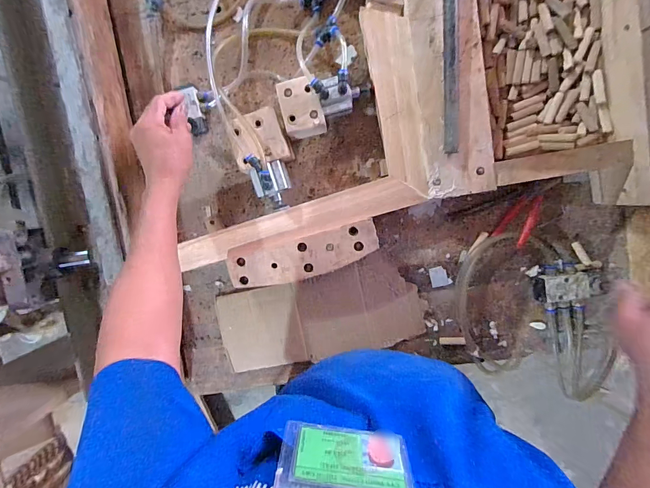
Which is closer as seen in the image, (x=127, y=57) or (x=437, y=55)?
(x=437, y=55)

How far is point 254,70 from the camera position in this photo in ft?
1.979

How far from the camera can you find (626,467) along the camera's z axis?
0.421 m

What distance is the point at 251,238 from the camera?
0.593 m

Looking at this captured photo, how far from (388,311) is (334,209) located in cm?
21.1

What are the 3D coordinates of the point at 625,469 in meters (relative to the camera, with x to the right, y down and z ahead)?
(0.335, 0.252, 0.421)

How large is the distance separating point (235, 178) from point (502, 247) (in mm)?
478

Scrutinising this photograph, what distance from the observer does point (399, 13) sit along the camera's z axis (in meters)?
0.554

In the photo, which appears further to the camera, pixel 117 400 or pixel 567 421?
pixel 567 421

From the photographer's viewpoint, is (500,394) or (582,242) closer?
(582,242)

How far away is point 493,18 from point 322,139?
31.3cm

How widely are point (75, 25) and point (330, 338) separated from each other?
65.1cm

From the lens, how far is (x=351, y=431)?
31.7 cm

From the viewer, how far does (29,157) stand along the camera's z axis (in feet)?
1.964

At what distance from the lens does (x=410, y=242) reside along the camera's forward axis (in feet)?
2.081

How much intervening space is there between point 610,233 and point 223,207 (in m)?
0.657

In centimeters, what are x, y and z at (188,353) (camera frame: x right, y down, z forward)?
(-26.1, 20.9, 67.3)

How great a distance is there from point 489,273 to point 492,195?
0.134 metres

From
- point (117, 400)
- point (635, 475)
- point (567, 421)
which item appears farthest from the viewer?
point (567, 421)

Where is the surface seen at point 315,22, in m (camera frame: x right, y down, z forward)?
(-0.016, -0.363, 0.586)

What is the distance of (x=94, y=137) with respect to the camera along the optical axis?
0.540m

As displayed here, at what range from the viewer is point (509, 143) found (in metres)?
0.593

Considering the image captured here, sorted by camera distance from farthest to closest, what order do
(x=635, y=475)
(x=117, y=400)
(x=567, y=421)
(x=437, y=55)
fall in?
1. (x=567, y=421)
2. (x=437, y=55)
3. (x=635, y=475)
4. (x=117, y=400)
